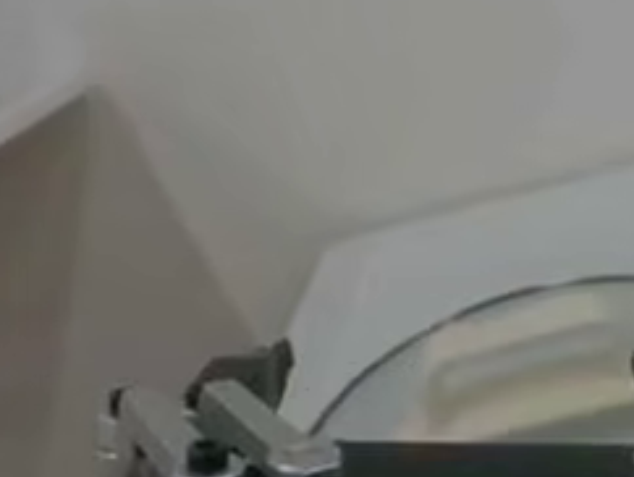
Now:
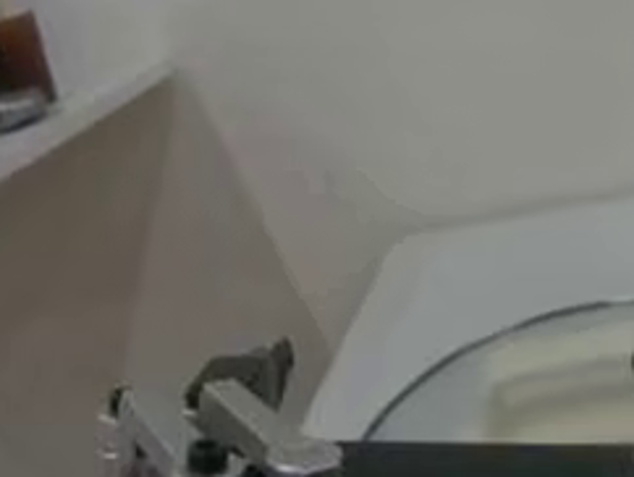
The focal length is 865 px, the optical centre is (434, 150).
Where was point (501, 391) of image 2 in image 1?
[441, 376]
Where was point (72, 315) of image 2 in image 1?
out of view
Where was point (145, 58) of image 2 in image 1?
[57, 75]
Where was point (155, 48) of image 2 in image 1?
[67, 63]
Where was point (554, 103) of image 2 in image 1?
[477, 94]
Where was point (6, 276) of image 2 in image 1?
out of view
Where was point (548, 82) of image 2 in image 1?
[471, 74]
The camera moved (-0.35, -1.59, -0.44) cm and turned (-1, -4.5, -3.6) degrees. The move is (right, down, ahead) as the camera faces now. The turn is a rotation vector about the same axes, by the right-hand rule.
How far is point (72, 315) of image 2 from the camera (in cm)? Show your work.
Same point in image 1: out of view, so can't triangulate
Depth: about 90.9 cm
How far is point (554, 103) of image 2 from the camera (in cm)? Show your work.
Same point in image 1: (477, 94)
Lens distortion: small
Without the rotation = (477, 94) rotated by (1, 4.5, 3.6) degrees = (550, 83)
Disparity in y = 83 - 103 = -20 px
Pixels from centre = 83 - 150 = -67 px
Depth = (focal length * move down - pixels from centre * move ahead) / disparity = (865 * (-1.59) - (-67) * (-0.44)) / (-20) = (-1375.35 - 29.48) / (-20) = -1404.83 / (-20) = 70.2 cm
